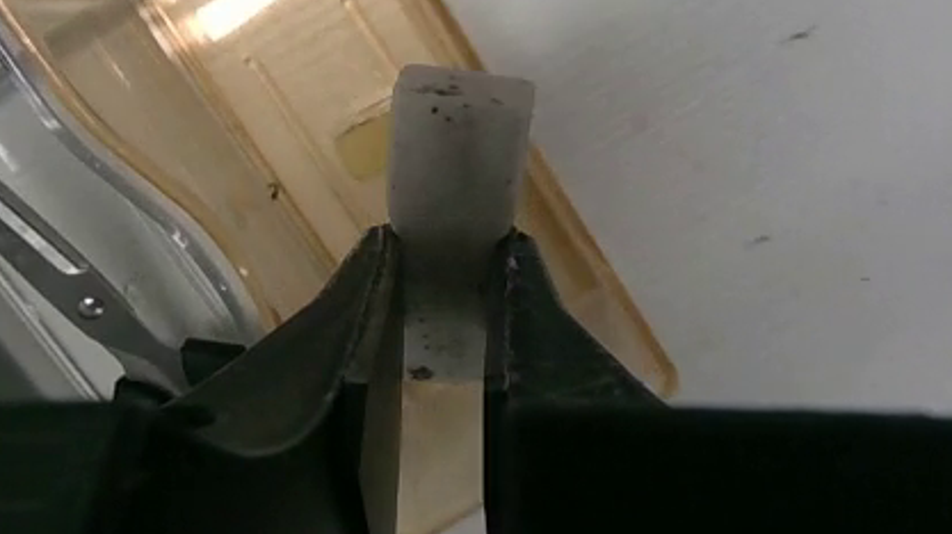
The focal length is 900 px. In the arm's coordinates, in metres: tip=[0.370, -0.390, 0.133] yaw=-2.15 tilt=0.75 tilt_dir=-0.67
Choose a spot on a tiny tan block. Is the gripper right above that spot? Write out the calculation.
Tiny tan block: pixel (364, 144)
Spot straight below the gripper: (455, 253)
Offset right in the image ≈ -0.022 m
Offset up in the image ≈ 0.004 m
Image right, in the arm's axes = (cos(yaw), sin(yaw)) = (cos(-2.15), sin(-2.15)) = (-0.547, -0.837)
Image up, in the arm's axes = (-sin(yaw), cos(yaw)) = (0.837, -0.547)
Move = offset right × image right + offset up × image up = -0.022 × (-0.547, -0.837) + 0.004 × (0.837, -0.547) = (0.015, 0.016) m
Goal = tip + move = (0.370, -0.390) + (0.015, 0.016) = (0.385, -0.374) m
Length of the move = √(0.015² + 0.016²) = 0.022 m
Lined up (within 0.02 m)? 0.022 ≥ 0.02, so no
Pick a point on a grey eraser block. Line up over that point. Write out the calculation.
Grey eraser block: pixel (455, 167)
Spot straight below the gripper: (455, 253)
Offset right in the image ≈ 0.000 m
Offset up in the image ≈ 0.015 m
Image right, in the arm's axes = (cos(yaw), sin(yaw)) = (cos(-2.15), sin(-2.15)) = (-0.547, -0.837)
Image up, in the arm's axes = (-sin(yaw), cos(yaw)) = (0.837, -0.547)
Move = offset right × image right + offset up × image up = 0.000 × (-0.547, -0.837) + 0.015 × (0.837, -0.547) = (0.013, -0.008) m
Goal = tip + move = (0.370, -0.390) + (0.013, -0.008) = (0.383, -0.398) m
Length of the move = √(0.013² + (-0.008)²) = 0.015 m
Lined up before the move (within 0.02 m)? 0.015 < 0.02, so yes
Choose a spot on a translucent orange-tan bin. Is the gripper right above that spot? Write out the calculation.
Translucent orange-tan bin: pixel (117, 7)
Spot straight below the gripper: (455, 253)
Offset right in the image ≈ -0.089 m
Offset up in the image ≈ 0.042 m
Image right, in the arm's axes = (cos(yaw), sin(yaw)) = (cos(-2.15), sin(-2.15)) = (-0.547, -0.837)
Image up, in the arm's axes = (-sin(yaw), cos(yaw)) = (0.837, -0.547)
Move = offset right × image right + offset up × image up = -0.089 × (-0.547, -0.837) + 0.042 × (0.837, -0.547) = (0.084, 0.052) m
Goal = tip + move = (0.370, -0.390) + (0.084, 0.052) = (0.454, -0.338) m
Length of the move = √(0.084² + 0.052²) = 0.099 m
Lined up (within 0.02 m)? 0.099 ≥ 0.02, so no
